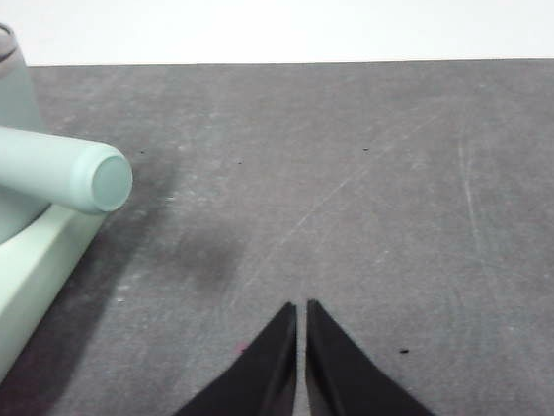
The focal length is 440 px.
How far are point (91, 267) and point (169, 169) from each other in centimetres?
13.7

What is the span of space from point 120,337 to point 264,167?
211mm

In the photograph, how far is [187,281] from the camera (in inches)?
11.77

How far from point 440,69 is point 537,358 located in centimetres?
49.9

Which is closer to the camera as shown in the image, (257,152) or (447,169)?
(447,169)

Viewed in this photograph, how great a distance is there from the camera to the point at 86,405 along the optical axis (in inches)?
8.96

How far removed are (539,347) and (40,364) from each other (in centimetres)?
27.5

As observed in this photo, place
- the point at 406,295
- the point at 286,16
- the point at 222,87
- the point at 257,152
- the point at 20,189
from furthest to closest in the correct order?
the point at 286,16 > the point at 222,87 > the point at 257,152 > the point at 406,295 > the point at 20,189

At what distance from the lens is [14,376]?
243 millimetres

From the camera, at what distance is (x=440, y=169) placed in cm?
40.8

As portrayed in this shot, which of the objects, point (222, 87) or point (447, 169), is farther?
point (222, 87)

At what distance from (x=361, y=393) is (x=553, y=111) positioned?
54.9 centimetres

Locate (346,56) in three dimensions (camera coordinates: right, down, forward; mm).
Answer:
(104, -227, 668)

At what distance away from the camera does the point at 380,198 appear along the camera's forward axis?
1.221ft

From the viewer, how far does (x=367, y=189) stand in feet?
1.26

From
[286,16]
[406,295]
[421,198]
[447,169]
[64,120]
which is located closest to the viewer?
[406,295]

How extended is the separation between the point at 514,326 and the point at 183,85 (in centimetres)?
50.2

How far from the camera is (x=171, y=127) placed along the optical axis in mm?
501

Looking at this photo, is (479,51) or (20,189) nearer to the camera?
(20,189)

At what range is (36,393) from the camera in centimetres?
23.4

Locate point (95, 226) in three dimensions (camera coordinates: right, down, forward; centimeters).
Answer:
(-12.2, 1.3, 30.9)

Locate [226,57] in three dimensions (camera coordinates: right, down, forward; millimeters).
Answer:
(-76, -228, 683)

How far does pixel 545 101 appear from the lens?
530mm
